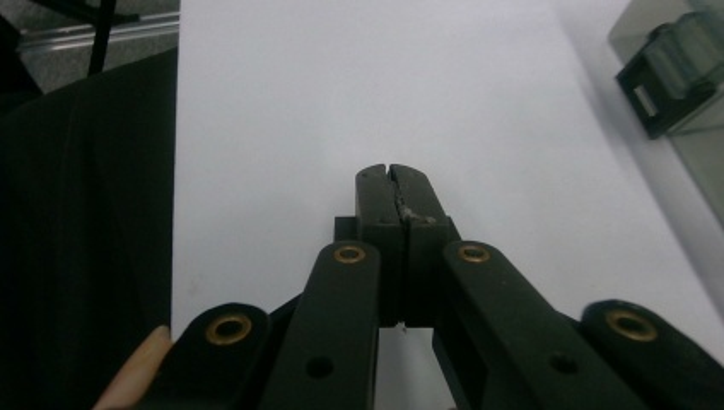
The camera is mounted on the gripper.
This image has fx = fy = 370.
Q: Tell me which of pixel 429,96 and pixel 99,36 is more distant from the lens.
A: pixel 99,36
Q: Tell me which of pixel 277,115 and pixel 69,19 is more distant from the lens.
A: pixel 69,19
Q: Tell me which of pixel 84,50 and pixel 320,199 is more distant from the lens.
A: pixel 84,50
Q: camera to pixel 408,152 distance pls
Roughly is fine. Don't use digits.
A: thirteen centimetres
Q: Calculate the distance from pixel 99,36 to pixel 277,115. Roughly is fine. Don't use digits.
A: thirty-three centimetres
